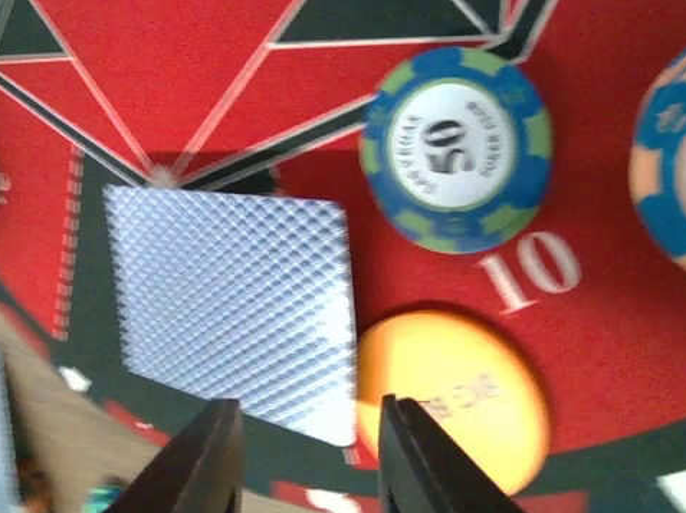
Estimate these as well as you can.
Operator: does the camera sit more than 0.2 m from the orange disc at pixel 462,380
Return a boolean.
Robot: False
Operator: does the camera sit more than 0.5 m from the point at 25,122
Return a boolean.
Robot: False
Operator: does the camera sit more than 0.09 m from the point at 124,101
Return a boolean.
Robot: True
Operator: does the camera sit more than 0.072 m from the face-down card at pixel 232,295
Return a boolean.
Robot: True
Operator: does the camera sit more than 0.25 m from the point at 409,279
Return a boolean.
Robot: False
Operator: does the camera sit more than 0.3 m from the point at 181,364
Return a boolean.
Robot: False
